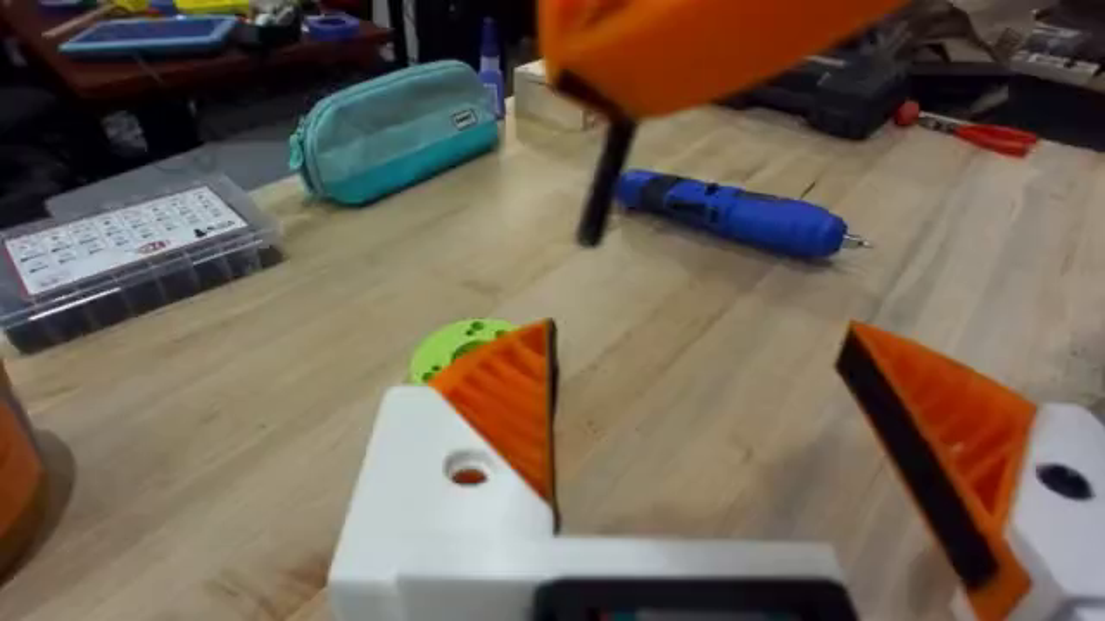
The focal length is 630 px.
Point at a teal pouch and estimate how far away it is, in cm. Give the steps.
Location: (389, 128)
Opposite edges: (372, 80), (416, 183)
Apparent size = √((416 − 372)² + (183 − 80)²) = 112 px
Real size ≈ 10.4 cm
Depth = focal length × real size ÷ apparent size = 630 × 10.4 ÷ 112 = 58.5 cm
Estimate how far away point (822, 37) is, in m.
0.072
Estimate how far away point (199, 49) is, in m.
1.315
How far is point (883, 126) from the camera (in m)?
0.808
